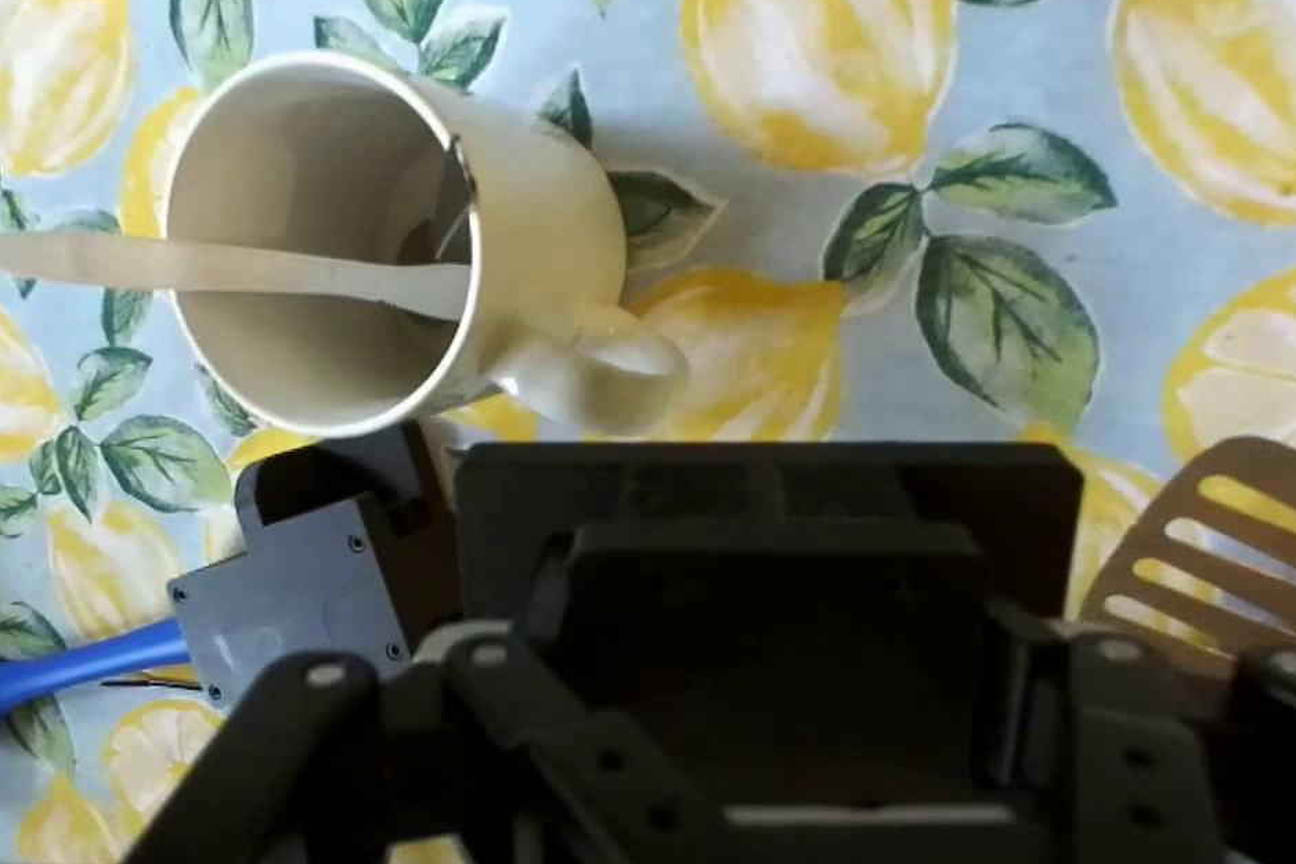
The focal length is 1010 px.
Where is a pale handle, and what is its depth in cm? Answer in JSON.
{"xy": [598, 383], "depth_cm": 22.8}
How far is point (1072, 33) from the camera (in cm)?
25.0
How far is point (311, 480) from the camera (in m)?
0.334
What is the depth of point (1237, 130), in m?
0.241
